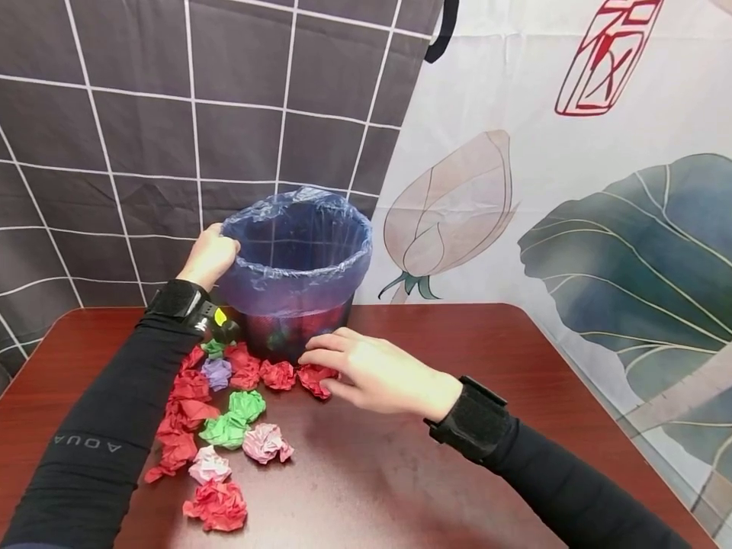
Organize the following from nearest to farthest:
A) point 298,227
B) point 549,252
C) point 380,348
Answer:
point 380,348
point 298,227
point 549,252

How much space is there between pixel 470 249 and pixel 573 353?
0.31 m

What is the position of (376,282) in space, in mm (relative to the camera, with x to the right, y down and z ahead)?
(21, 20, 778)

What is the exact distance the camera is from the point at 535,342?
78.1 centimetres

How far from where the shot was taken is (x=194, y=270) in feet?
1.31

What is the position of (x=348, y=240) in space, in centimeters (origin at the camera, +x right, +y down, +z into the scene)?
(-3.0, -6.5, 61.9)

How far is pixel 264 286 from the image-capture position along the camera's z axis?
45.4 centimetres

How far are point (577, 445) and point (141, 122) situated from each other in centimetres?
82.1

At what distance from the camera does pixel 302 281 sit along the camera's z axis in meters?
0.46

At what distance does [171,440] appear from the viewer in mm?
462

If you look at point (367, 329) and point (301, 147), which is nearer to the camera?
point (301, 147)

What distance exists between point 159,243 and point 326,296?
13.29 inches

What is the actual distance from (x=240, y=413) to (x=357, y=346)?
24.8 centimetres

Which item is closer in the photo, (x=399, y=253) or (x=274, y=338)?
(x=274, y=338)

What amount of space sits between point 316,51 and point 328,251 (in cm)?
34.6

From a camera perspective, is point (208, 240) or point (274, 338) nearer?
point (208, 240)

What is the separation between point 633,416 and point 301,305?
2.007ft

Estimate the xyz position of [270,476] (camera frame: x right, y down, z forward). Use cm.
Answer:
(-13.3, 31.0, 48.2)

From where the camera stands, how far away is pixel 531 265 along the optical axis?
80.7cm

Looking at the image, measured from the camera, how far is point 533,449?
14.10 inches

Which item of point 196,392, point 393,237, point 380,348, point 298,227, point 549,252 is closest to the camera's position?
point 380,348

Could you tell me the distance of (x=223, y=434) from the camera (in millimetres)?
482

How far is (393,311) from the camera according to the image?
0.82m
